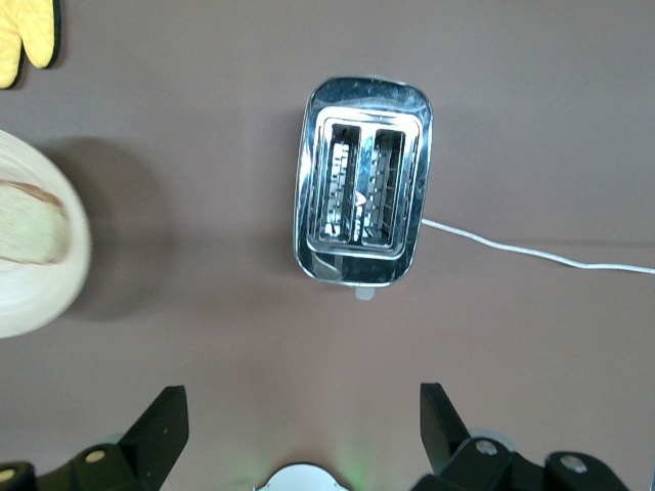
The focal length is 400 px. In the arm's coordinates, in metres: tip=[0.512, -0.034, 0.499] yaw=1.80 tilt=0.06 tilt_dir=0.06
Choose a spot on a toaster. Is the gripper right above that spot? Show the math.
Toaster: pixel (363, 195)
Going straight down, the gripper lands at: (320, 250)
Offset right in the picture ≈ 0.052 m
Offset up in the picture ≈ 0.066 m
Picture right, in the arm's axes = (cos(yaw), sin(yaw)) = (cos(1.80), sin(1.80)) = (-0.227, 0.974)
Picture up, in the arm's axes = (-sin(yaw), cos(yaw)) = (-0.974, -0.227)
Move = offset right * picture right + offset up * picture up = 0.052 * (-0.227, 0.974) + 0.066 * (-0.974, -0.227) = (-0.076, 0.036) m
Target = tip + move = (0.512, -0.034) + (-0.076, 0.036) = (0.436, 0.002) m
Distance to move = sqrt((-0.076)^2 + 0.036^2) = 0.084 m
Lined up (within 0.02 m)? 0.084 >= 0.02, so no
